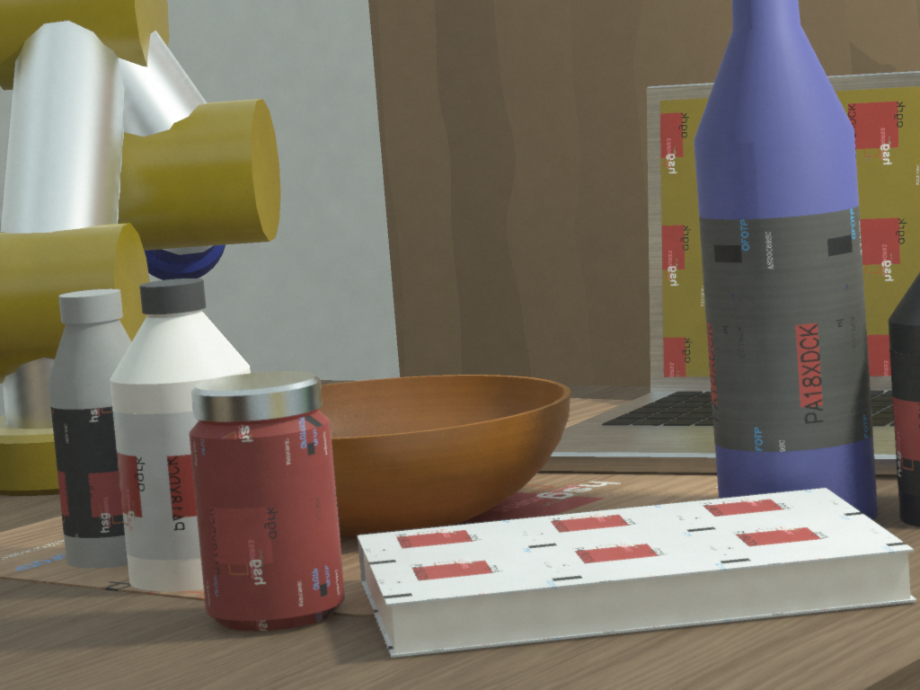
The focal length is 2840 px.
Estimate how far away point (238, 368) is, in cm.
132.3
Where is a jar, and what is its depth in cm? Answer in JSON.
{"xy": [266, 500], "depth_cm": 120.9}
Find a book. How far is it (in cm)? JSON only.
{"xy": [628, 570], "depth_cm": 117.9}
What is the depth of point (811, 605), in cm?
117.6
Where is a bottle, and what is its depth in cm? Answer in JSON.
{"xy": [89, 428], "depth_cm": 137.7}
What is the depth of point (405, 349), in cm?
211.3
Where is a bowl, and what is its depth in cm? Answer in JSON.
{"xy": [437, 458], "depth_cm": 135.4}
